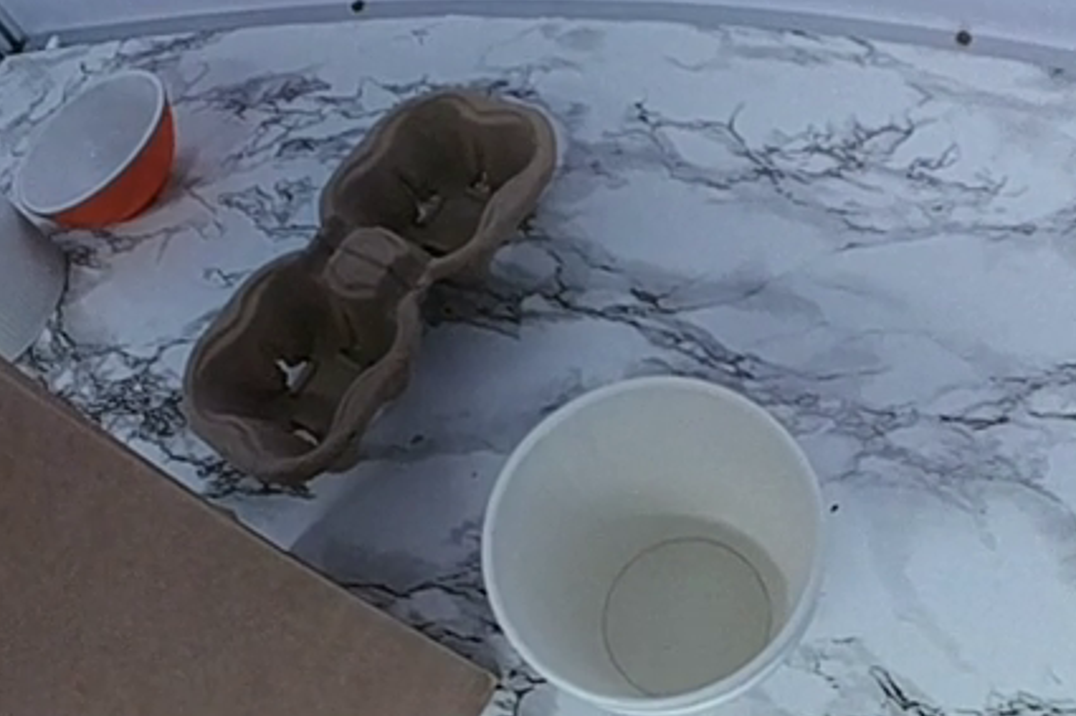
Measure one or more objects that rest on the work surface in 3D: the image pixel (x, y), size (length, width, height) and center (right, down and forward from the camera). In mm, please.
- white paper cup: [651, 547]; [86, 85, 123]; [43, 74, 270] mm
- brown cardboard cup holder: [287, 380]; [210, 104, 49]; [-72, -32, 407] mm

